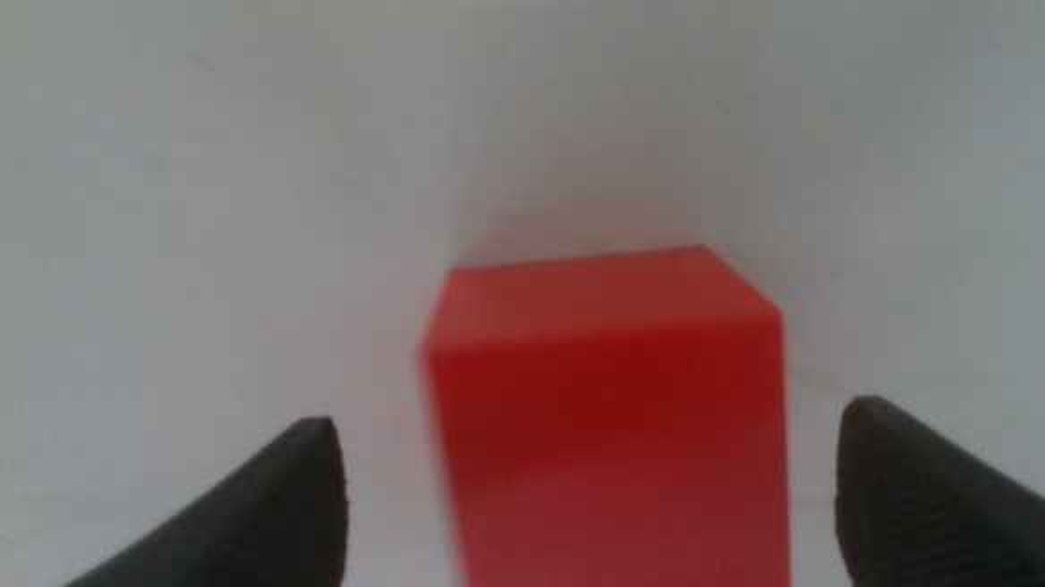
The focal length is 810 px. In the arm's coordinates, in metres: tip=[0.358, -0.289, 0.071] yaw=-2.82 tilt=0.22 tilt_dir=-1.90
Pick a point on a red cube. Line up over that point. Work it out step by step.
Red cube: pixel (609, 417)
Spot straight below the gripper: (596, 469)
Gap right in the image: about 0.002 m
Gap up in the image: about 0.009 m
Image right, in the arm's axes = (cos(yaw), sin(yaw)) = (cos(-2.82), sin(-2.82)) = (-0.949, -0.316)
Image up, in the arm's axes = (-sin(yaw), cos(yaw)) = (0.316, -0.949)
Move = gap right * image right + gap up * image up = 0.002 * (-0.949, -0.316) + 0.009 * (0.316, -0.949) = (0.001, -0.009) m
Target = tip + move = (0.358, -0.289) + (0.001, -0.009) = (0.359, -0.298) m
Distance to move = sqrt(0.001^2 + (-0.009)^2) = 0.009 m
Lined up already (within 0.02 m)? 0.009 < 0.02, so yes
